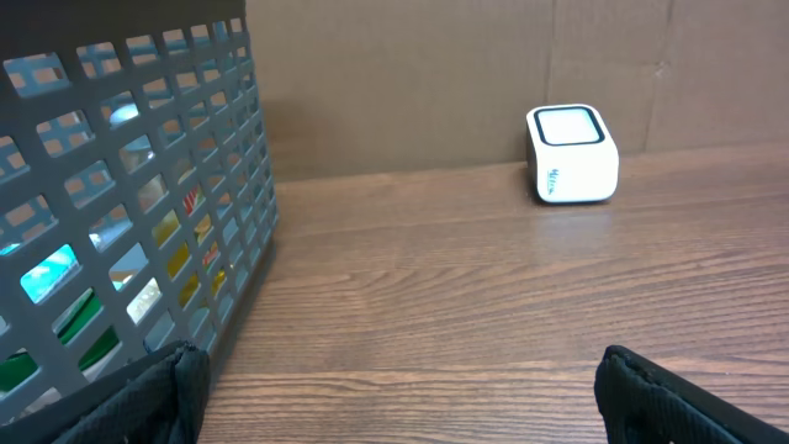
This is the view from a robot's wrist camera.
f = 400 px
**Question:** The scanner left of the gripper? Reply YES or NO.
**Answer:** NO

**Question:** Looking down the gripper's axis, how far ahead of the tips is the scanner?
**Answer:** About 37.5 centimeters along the axis.

